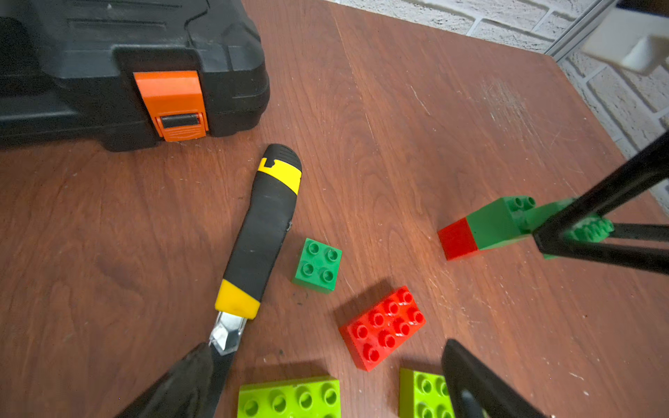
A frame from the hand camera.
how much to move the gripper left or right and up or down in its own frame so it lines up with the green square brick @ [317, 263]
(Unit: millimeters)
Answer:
9 mm left; 26 mm down
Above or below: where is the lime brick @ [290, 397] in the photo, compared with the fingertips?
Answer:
below
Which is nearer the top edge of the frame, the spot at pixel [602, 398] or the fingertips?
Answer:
the fingertips
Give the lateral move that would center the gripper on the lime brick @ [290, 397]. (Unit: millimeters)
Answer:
24 mm left
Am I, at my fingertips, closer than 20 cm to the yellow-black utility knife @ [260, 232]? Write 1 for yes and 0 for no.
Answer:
1
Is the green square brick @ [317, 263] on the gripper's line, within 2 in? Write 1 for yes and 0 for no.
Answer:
1
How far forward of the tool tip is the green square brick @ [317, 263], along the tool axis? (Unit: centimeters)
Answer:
8.4 cm
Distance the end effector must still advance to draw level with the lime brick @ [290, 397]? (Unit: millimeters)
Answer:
19 mm
